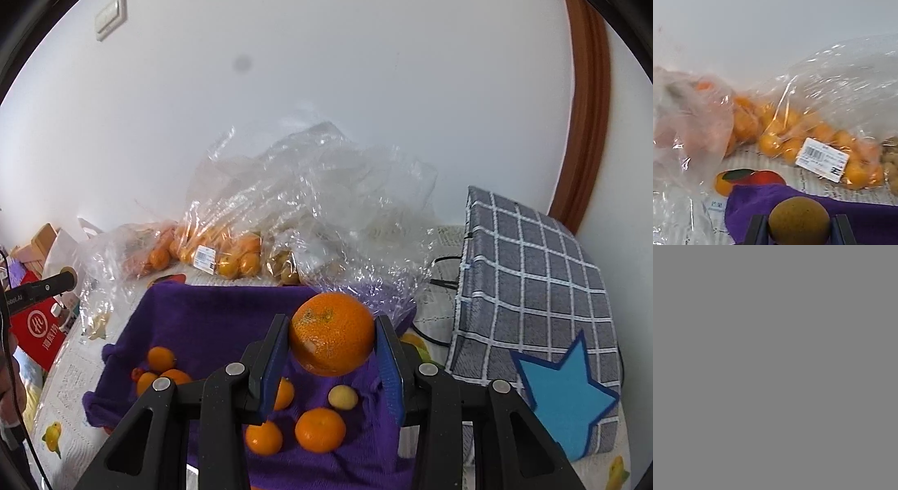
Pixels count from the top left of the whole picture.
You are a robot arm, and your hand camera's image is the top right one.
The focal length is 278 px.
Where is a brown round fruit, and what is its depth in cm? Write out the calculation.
Location: (798, 231)
Edges: (774, 207), (826, 243)
Size in the image = √((826 − 774)² + (243 − 207)²) = 63 px
Real size ≈ 2.7 cm
Depth = focal length × real size ÷ size in the image = 278 × 2.7 ÷ 63 = 11.9 cm
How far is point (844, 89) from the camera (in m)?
0.35
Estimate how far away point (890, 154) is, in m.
0.37
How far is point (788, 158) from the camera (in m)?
0.34
